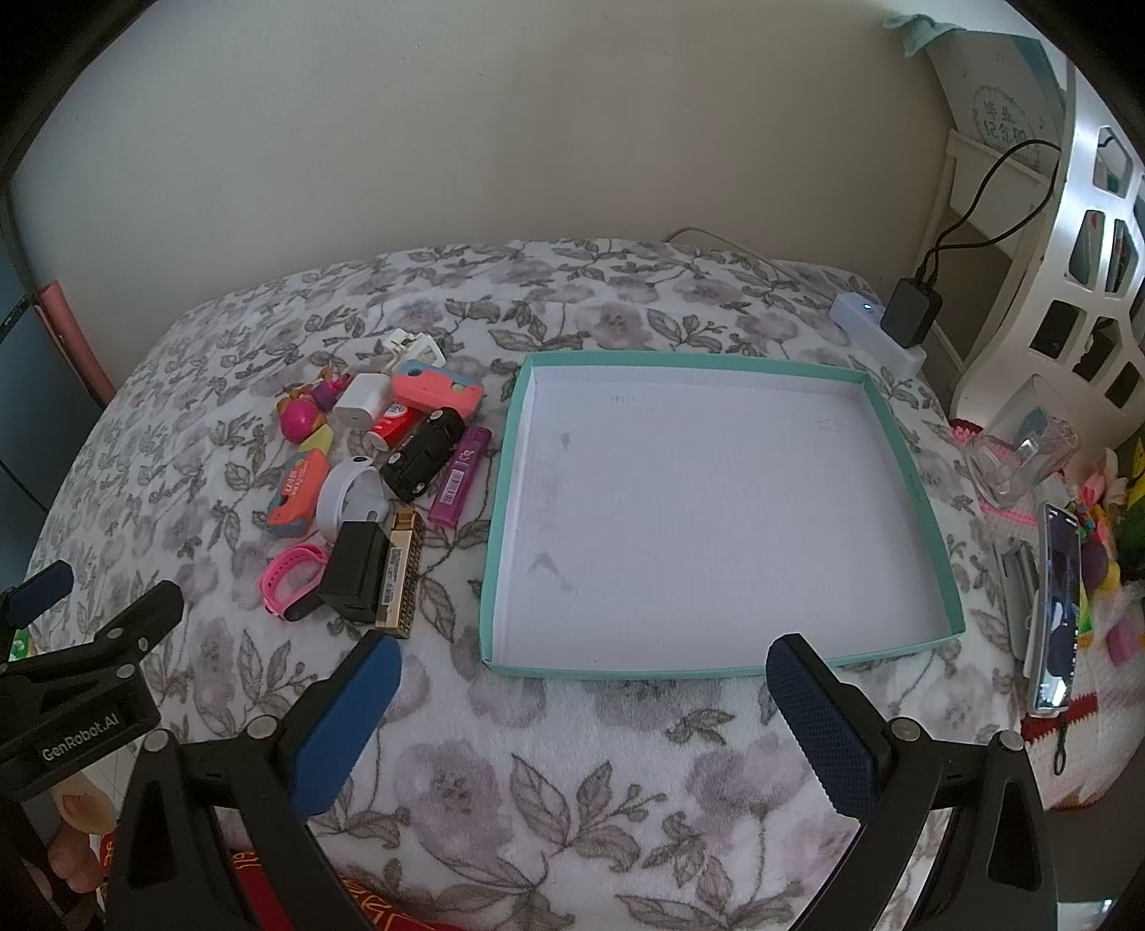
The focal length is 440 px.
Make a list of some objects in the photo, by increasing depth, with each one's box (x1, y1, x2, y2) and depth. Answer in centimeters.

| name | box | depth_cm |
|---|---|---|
| black box | [317, 521, 389, 625] | 21.9 |
| pink wristband | [259, 544, 328, 621] | 23.7 |
| white shallow box | [480, 352, 965, 678] | 27.7 |
| purple packet | [428, 426, 492, 528] | 28.1 |
| black power adapter | [880, 278, 942, 349] | 30.1 |
| white power strip | [829, 292, 926, 380] | 36.5 |

